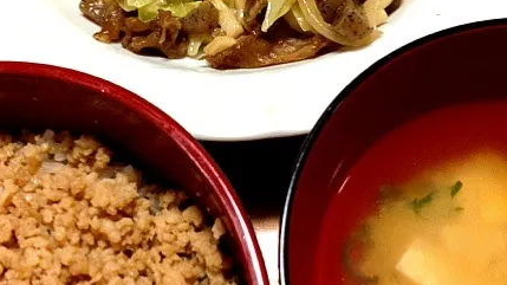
[request] How far is the braised beef tendon piece at <267, 51> from me, looking through this camera?
(A) 1.732 m
(B) 0.840 m
(C) 0.408 m
[reply] C
[request] What's the depth to the surface at <173, 283>?
(A) 0.315 m
(B) 1.431 m
(C) 3.053 m
(D) 0.671 m
[reply] A
[request] If I'm looking through this camera, how far away is the surface at <119, 154>?
(A) 0.172 m
(B) 0.339 m
[reply] B
[request] The surface at <301, 174> is how far from the camera?
(A) 0.211 m
(B) 0.148 m
(C) 0.302 m
(D) 0.103 m
[reply] C
[request] Estimate the real-world distance between the surface at <236, 26> and the surface at <301, 174>.
(A) 0.035 m
(B) 0.231 m
(C) 0.066 m
(D) 0.123 m
[reply] D
[request] Would you say the surface at <236, 26> sits under 0.2 m away from the camera?
(A) Yes
(B) No
[reply] B
[request] Give the 3D distance separating the braised beef tendon piece at <267, 51> and the surface at <119, 154>.
(A) 0.088 m
(B) 0.170 m
[reply] A
